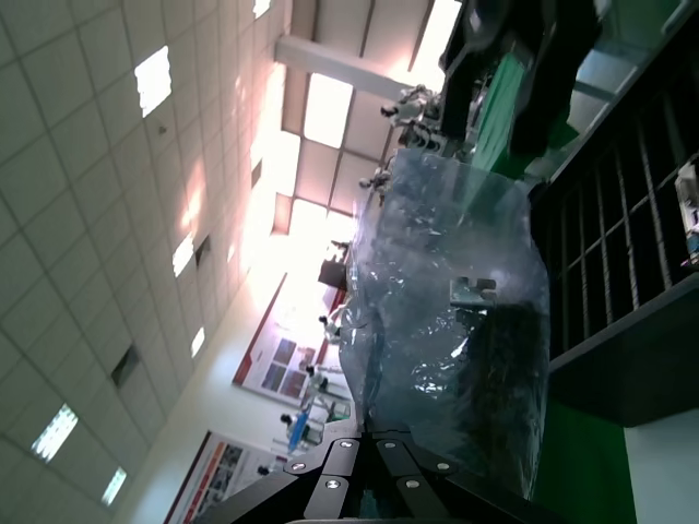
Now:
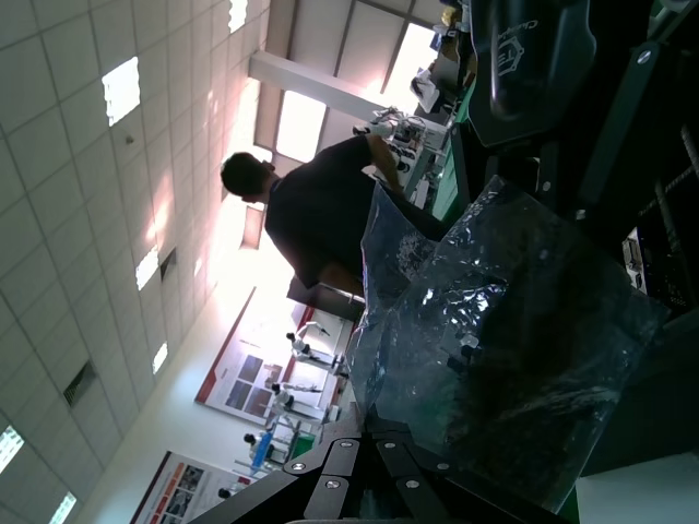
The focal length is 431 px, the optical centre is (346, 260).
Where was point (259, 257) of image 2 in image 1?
[289, 242]
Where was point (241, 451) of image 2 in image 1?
[279, 431]
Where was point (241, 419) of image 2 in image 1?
[277, 400]
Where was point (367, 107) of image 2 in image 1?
[395, 86]
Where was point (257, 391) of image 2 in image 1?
[291, 373]
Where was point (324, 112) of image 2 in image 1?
[351, 94]
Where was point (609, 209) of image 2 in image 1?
moved
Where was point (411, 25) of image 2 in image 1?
[437, 0]
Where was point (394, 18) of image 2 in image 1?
out of view
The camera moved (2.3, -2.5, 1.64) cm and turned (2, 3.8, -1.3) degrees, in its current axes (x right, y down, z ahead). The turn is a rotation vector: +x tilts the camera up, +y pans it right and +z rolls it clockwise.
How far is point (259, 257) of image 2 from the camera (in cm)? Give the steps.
Same point in image 1: (289, 242)
Lens distortion: small
With the camera's turn undone = (289, 242) rotated by (-2, -3.8, 1.3) degrees = (260, 255)
Disparity in y = 255 - 257 = -2 px, too small to triangulate
Depth ≈ 831.7 cm
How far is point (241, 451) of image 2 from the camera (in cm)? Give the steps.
Same point in image 1: (279, 431)
Lens distortion: small
With the camera's turn undone = (279, 431) rotated by (-2, -3.8, 1.3) degrees = (244, 449)
Disparity in x = 244 - 241 = 3 px, too small to triangulate
Depth ≈ 619.3 cm
